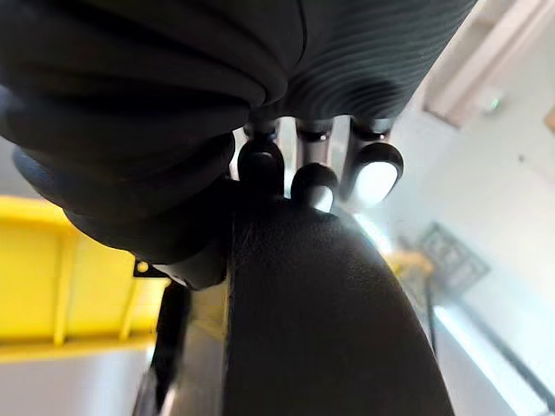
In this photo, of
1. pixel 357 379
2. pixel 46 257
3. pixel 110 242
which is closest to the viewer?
pixel 357 379

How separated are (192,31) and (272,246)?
0.05 metres

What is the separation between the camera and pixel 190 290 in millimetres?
106

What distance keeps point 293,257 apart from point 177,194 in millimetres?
34

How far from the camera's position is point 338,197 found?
5.05 inches

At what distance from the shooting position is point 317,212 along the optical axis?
0.287 feet

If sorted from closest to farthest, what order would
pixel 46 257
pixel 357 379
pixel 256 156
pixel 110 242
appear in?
pixel 357 379 → pixel 110 242 → pixel 256 156 → pixel 46 257

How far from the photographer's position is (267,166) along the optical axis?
0.12 m

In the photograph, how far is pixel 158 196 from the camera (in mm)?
62

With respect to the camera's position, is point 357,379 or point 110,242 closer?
point 357,379

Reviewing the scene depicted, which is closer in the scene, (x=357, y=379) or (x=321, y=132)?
(x=357, y=379)

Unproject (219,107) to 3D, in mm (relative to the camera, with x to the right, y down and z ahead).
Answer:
(-12, -21, 57)

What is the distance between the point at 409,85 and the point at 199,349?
0.356ft

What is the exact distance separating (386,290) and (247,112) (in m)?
0.06

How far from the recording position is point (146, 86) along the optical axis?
45mm

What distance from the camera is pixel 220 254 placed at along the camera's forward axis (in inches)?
3.39

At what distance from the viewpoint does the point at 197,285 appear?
0.304 ft

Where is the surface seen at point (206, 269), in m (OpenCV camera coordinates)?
(-0.024, 0.021, 0.087)

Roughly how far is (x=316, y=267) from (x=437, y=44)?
7.0cm

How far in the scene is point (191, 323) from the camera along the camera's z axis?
0.10m

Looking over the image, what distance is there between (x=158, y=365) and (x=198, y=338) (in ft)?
0.14

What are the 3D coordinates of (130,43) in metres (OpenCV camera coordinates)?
(-0.022, -0.024, 0.039)

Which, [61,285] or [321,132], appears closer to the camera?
[321,132]
